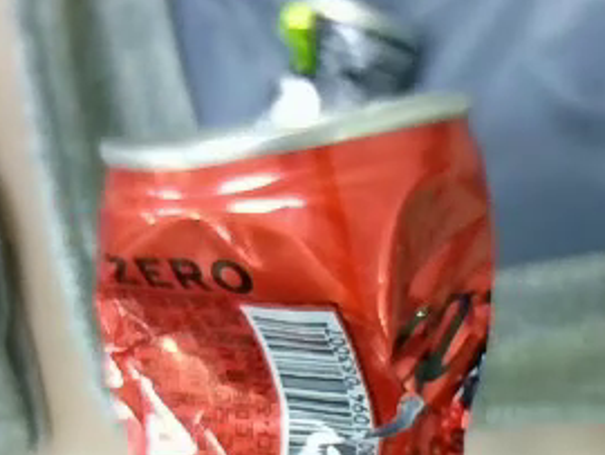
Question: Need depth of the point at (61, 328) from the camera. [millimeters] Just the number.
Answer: 397

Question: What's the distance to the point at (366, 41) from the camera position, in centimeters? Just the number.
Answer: 28.6

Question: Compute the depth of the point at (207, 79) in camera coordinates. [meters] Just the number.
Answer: 0.346

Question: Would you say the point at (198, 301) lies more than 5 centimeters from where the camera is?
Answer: Yes.

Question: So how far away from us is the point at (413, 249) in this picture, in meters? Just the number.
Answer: 0.105

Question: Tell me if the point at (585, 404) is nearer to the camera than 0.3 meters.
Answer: Yes.

